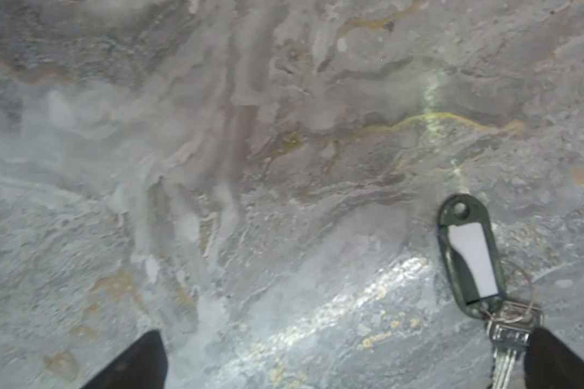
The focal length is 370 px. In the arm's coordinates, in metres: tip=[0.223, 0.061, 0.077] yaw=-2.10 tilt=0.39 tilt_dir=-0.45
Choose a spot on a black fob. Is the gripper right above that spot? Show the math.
Black fob: at (471, 259)
Where the gripper would land: (343, 251)
Gap right in the image ≈ 0.054 m
Gap up in the image ≈ -0.002 m
Image right, in the arm's axes = (cos(yaw), sin(yaw)) = (cos(-2.10), sin(-2.10)) = (-0.505, -0.863)
Image up, in the arm's axes = (-sin(yaw), cos(yaw)) = (0.863, -0.505)
Move = gap right · image right + gap up · image up = 0.054 · (-0.505, -0.863) + (-0.002) · (0.863, -0.505) = (-0.029, -0.046) m
New position = tip + move = (0.223, 0.061) + (-0.029, -0.046) = (0.194, 0.015) m
Distance to move = √((-0.029)² + (-0.046)²) = 0.054 m
Lined up (within 0.02 m)? 0.054 ≥ 0.02, so no
